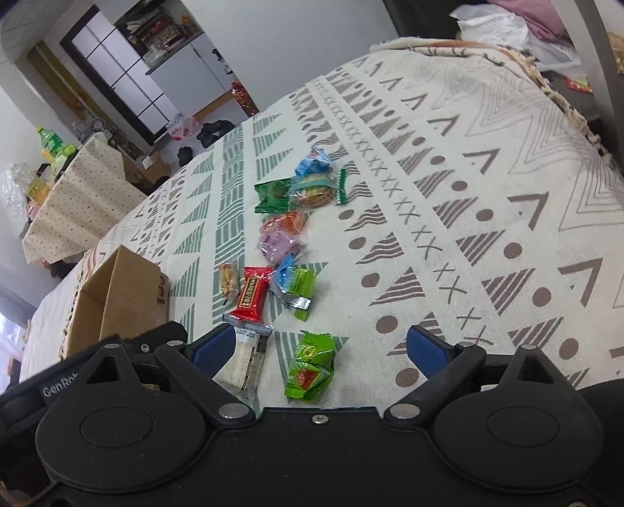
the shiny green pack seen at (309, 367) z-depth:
21.3 centimetres
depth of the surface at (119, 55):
194.2 centimetres
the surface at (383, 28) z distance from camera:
118.7 centimetres
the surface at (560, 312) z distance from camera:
15.6 centimetres
